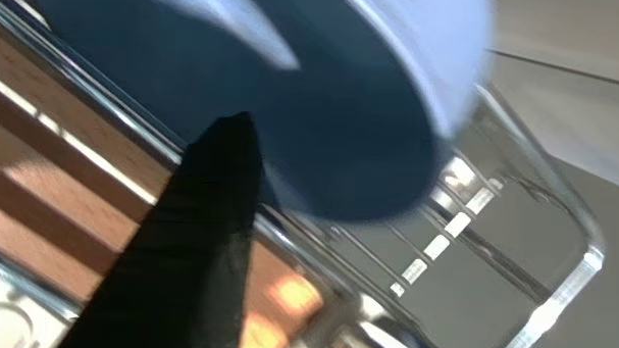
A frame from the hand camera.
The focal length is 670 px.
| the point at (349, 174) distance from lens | 18 cm |
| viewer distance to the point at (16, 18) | 17 cm |
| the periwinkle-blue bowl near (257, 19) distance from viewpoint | 18 cm |
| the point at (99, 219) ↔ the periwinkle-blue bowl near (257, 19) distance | 7 cm |
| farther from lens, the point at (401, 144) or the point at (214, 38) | The point at (214, 38) |
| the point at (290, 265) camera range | 19 cm |
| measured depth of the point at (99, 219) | 18 cm |
